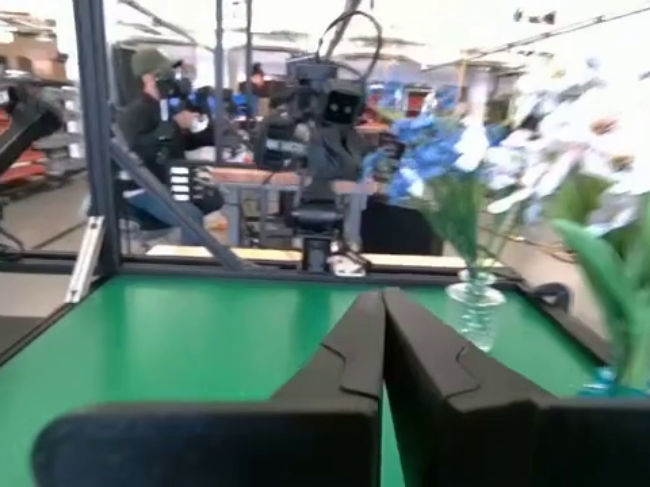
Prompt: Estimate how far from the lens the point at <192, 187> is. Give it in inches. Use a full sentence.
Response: Looking through the camera, the point at <192, 187> is about 90.1 inches away.

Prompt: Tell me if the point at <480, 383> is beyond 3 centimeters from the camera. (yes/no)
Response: yes

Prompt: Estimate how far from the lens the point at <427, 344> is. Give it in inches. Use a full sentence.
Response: The point at <427, 344> lies at roughly 3.0 inches from the camera.

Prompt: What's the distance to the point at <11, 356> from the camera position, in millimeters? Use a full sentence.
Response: In this image, the depth of the point at <11, 356> is roughly 537 millimeters.

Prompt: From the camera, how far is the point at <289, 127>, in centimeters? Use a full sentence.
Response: The point at <289, 127> is at a depth of 51.3 centimeters.

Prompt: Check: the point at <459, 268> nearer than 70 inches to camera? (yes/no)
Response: yes

